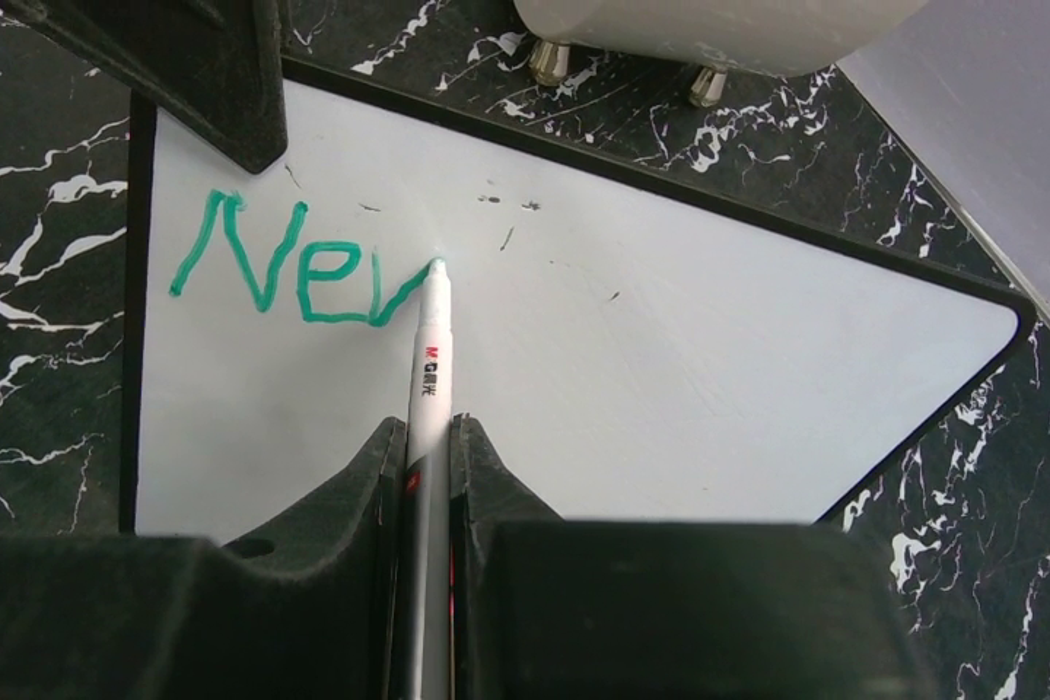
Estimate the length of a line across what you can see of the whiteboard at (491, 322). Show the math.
Real span ≈ 29.0 cm
Edges: (146, 306), (1007, 346)
Span in the image = √((1007 - 146)² + (346 - 306)²) = 862 px
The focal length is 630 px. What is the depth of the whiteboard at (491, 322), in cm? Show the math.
Depth = focal length · real span / span in the image = 630 · 29.0 / 862 = 21.2 cm
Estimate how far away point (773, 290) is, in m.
0.198
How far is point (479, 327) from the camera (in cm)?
19.7
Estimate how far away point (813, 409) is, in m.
0.234
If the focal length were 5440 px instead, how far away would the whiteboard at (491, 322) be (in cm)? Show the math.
Depth = focal length · real span / span in the image = 5440 · 29.0 / 862 = 183.0 cm
